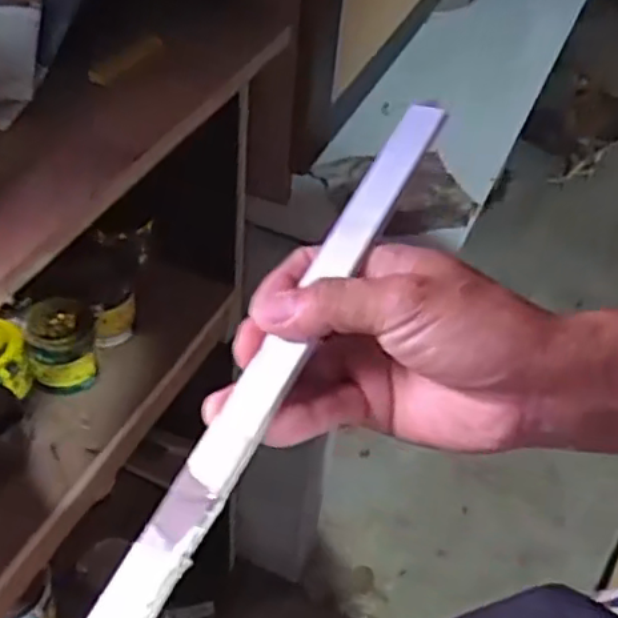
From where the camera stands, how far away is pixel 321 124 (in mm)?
1146

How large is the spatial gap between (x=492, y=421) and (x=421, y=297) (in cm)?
6.2

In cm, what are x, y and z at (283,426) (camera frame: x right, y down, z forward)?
(-1.2, 5.0, 32.7)

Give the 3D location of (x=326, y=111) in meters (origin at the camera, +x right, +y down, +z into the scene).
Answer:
(0.024, -0.287, 1.129)

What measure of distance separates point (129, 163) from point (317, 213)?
0.41 metres

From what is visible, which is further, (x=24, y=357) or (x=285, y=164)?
(x=285, y=164)

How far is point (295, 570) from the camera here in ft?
4.75

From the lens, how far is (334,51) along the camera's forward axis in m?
1.05

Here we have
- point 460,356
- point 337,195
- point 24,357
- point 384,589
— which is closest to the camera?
point 460,356

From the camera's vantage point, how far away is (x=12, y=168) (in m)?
0.52

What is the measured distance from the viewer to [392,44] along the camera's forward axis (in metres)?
1.08

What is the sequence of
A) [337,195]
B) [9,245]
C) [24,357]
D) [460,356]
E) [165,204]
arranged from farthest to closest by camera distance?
[337,195]
[165,204]
[24,357]
[9,245]
[460,356]

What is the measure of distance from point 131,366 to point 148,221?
7.09 inches

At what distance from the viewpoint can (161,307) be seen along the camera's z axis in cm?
89.6

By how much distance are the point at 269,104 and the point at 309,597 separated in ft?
3.24

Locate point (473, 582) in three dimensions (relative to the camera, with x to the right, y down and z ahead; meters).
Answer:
(0.295, 0.499, 1.444)

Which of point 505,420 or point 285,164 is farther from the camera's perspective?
point 285,164

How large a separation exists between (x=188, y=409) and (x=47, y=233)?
67.8cm

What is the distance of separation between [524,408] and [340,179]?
684mm

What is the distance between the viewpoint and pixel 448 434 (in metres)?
0.34

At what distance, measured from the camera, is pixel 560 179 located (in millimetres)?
2491

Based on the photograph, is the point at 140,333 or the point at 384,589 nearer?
the point at 140,333

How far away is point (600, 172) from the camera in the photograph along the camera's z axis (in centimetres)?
251.8
